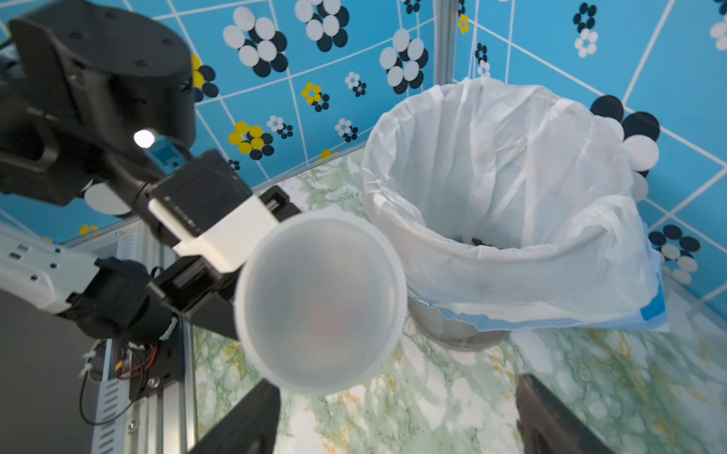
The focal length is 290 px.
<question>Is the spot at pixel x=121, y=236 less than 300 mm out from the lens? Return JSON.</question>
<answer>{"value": false}</answer>
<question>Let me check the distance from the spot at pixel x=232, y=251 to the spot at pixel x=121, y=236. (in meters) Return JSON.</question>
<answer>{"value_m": 0.688}</answer>
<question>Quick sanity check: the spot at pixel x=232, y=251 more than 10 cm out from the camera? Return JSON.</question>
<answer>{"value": true}</answer>
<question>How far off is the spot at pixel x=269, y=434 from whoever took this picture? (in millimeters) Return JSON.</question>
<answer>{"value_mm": 92}</answer>
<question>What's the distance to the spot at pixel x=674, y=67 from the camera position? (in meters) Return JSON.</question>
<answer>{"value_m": 0.338}</answer>
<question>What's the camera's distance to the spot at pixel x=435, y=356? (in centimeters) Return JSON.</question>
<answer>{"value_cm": 40.7}</answer>
